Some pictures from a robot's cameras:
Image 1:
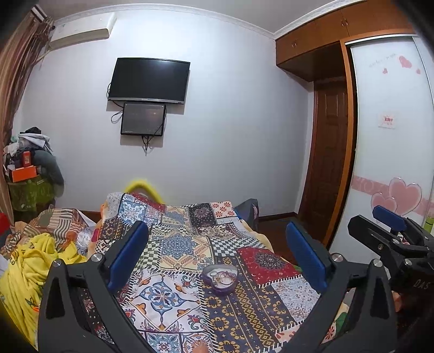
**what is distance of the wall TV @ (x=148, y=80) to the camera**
1.24m

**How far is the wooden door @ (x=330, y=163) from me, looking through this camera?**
1.73m

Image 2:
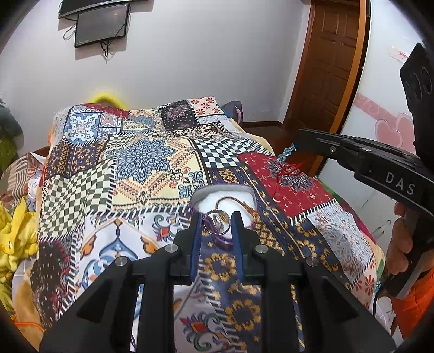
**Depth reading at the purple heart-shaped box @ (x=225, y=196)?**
0.25m

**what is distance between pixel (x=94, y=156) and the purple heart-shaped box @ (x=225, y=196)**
0.36m

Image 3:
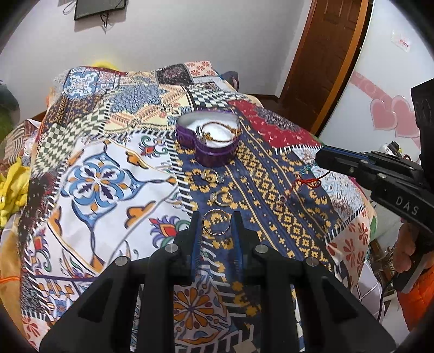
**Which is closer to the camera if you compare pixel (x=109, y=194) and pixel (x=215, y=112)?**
pixel (x=109, y=194)

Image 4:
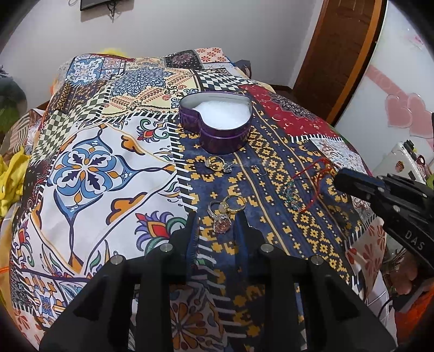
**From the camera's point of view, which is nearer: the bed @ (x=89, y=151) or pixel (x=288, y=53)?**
the bed @ (x=89, y=151)

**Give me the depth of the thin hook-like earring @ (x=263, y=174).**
0.17m

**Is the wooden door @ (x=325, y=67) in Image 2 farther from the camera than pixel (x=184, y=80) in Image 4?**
yes

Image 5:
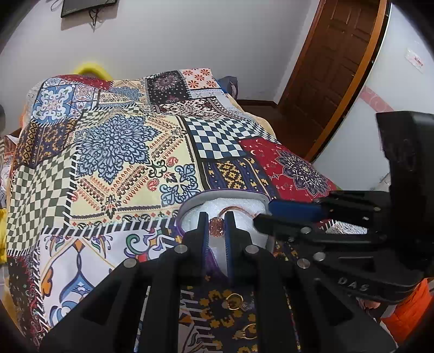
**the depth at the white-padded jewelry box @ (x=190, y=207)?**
0.16m

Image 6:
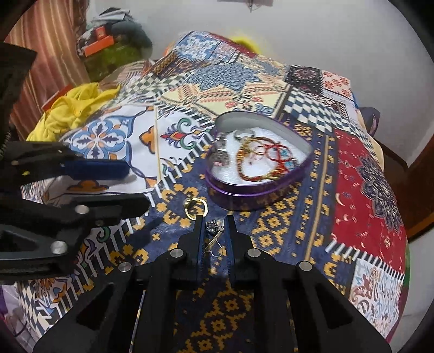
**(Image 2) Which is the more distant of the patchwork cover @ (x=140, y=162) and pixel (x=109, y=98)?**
pixel (x=109, y=98)

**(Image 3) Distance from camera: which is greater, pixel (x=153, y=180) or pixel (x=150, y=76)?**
pixel (x=150, y=76)

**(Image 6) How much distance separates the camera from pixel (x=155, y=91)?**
0.23m

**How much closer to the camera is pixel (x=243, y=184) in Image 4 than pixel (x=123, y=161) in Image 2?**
0.12m

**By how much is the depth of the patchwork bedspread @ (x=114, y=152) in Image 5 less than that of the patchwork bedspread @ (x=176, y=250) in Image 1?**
0.30m

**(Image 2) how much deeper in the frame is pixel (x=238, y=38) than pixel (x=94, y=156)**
0.80m

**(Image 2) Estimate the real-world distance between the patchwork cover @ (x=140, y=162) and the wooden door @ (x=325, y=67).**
2.02m

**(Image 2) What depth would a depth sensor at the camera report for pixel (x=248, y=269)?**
0.07m

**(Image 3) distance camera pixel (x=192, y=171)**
0.22m

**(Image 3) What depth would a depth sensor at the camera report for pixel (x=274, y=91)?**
2.01m

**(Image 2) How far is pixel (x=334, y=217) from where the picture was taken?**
0.25m

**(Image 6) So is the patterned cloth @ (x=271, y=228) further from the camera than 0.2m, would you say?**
no

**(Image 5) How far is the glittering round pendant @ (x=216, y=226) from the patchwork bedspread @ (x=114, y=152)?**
0.17m

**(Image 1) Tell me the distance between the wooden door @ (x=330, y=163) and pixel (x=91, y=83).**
2.80m

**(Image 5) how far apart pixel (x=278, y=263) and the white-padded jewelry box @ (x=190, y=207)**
0.11m

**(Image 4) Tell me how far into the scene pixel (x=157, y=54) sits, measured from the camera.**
1.03m

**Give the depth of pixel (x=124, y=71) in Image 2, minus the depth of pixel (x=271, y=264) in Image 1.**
0.48m

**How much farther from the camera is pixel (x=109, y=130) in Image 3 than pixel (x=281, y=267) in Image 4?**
0.16m

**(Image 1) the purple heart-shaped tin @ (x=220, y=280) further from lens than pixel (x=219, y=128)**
no

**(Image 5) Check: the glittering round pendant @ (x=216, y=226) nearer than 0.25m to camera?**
yes

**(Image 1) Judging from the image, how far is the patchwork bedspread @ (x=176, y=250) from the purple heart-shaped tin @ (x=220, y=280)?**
0.19m

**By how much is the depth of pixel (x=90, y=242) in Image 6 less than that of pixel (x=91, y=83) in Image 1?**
0.98m

